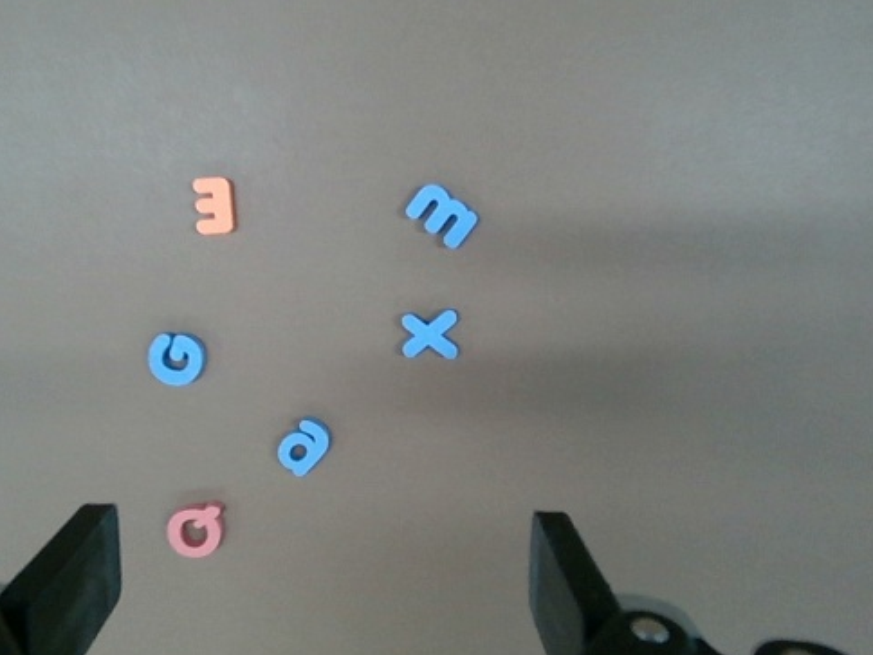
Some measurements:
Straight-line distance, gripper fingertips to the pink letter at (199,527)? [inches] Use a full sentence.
Distance from the claw tips to the pink letter at (199,527) is estimated at 11.8 in.

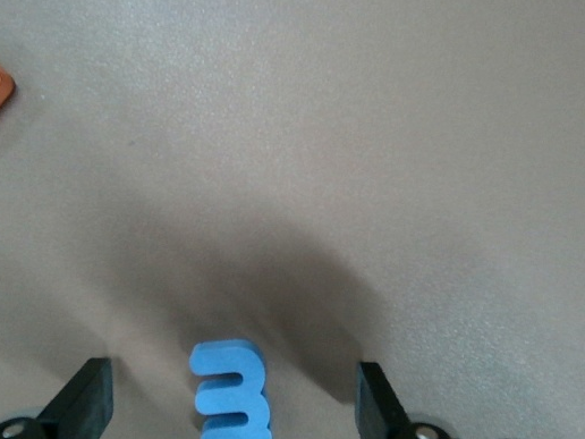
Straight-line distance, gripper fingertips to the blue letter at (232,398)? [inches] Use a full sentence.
Distance from the claw tips to the blue letter at (232,398) is estimated at 0.8 in.

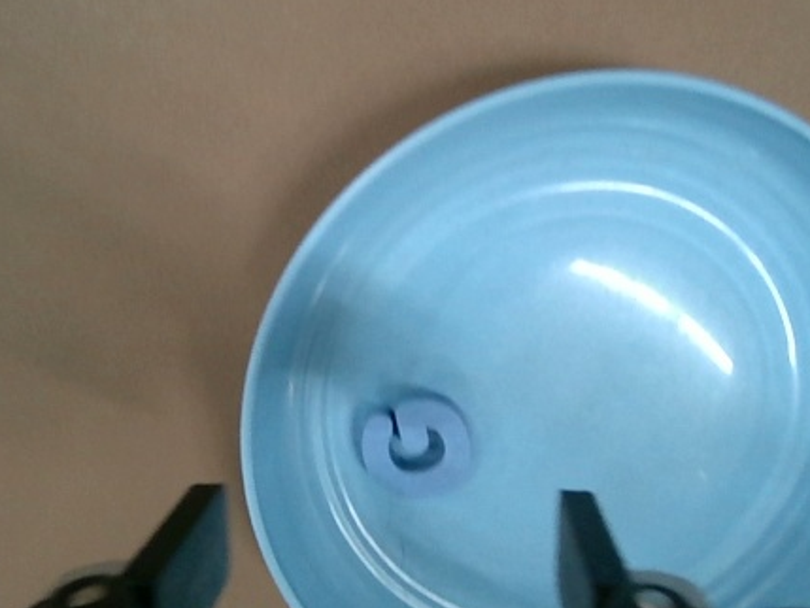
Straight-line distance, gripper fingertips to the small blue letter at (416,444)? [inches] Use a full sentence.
Distance from the claw tips to the small blue letter at (416,444) is estimated at 2.0 in.

